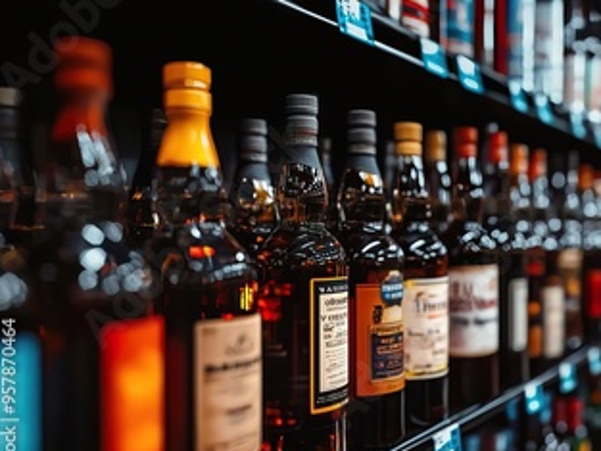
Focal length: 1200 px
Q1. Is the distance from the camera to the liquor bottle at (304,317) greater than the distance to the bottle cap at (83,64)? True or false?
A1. true

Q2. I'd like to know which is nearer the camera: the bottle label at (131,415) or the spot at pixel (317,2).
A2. the bottle label at (131,415)

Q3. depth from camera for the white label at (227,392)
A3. 78 cm

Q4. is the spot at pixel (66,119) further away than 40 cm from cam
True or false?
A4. true

